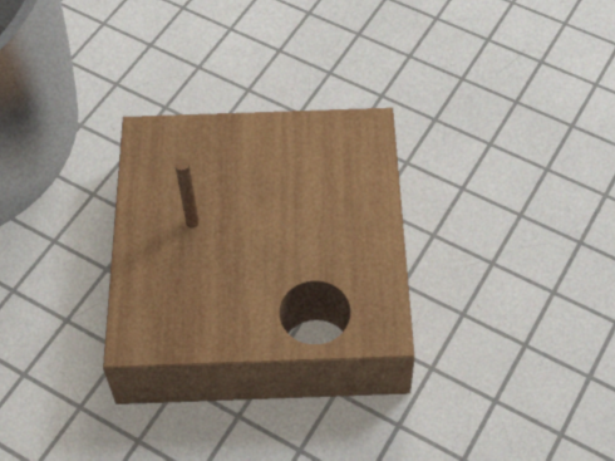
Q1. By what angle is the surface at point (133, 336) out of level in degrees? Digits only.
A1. 0

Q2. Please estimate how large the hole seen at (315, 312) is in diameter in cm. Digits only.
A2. 2.2

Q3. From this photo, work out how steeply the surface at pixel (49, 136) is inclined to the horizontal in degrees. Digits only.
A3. 86

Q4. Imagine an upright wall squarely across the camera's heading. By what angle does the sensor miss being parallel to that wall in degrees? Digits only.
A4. 58

